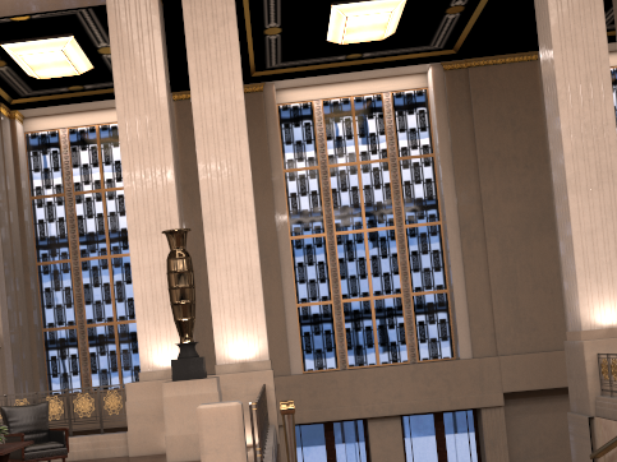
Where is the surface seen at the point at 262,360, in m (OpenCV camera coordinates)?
(-0.61, 1.72, 14.83)

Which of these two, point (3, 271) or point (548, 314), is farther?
point (548, 314)

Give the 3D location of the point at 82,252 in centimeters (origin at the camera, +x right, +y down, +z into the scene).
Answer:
(-452, 41, 2228)

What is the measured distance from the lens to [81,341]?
72.4 ft

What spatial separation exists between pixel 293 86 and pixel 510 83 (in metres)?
4.13

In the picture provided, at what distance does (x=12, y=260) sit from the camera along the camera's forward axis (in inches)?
820

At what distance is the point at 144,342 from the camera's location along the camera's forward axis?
48.6 feet

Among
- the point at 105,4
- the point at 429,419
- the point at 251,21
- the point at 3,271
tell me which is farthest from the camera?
the point at 429,419

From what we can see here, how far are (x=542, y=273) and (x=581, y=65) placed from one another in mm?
7145

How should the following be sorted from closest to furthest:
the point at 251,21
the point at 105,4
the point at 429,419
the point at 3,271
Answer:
the point at 105,4, the point at 251,21, the point at 3,271, the point at 429,419

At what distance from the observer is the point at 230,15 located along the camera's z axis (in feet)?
50.2

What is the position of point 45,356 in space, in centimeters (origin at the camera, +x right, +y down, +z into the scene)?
(-525, 250, 2202)

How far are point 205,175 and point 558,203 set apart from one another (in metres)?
4.77

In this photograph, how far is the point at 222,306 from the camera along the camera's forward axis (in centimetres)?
1490

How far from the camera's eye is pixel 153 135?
1511cm

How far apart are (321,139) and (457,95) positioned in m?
2.73

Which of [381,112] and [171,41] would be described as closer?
[171,41]

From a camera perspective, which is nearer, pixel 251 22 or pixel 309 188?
pixel 251 22

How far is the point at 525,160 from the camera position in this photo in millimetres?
21997

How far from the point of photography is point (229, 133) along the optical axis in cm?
1513

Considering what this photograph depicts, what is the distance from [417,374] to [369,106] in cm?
541

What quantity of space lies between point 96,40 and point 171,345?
6049mm

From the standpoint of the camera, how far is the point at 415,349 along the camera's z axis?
22220 millimetres
